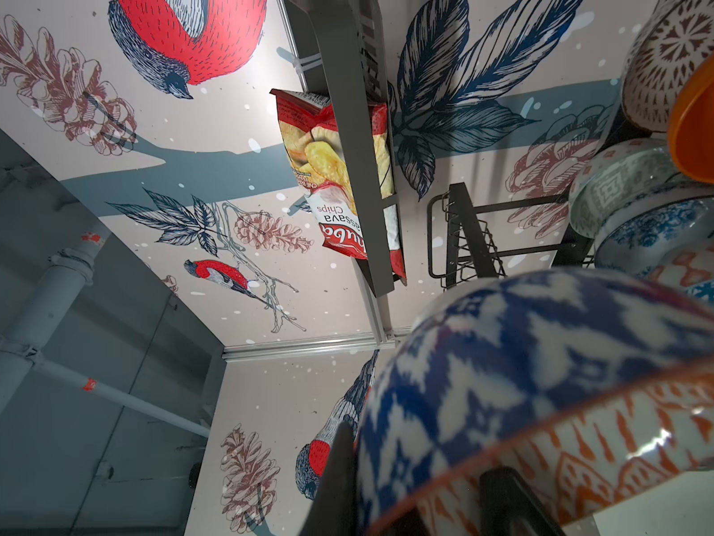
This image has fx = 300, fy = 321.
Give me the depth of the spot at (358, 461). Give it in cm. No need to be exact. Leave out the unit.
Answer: 7
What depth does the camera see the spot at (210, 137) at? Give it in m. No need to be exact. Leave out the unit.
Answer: 0.51
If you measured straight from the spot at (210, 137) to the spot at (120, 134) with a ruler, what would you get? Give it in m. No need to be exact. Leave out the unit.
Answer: 0.15
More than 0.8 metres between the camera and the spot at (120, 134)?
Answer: No.
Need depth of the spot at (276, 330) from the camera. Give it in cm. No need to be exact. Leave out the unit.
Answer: 95
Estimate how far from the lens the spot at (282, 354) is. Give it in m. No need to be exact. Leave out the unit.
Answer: 0.99
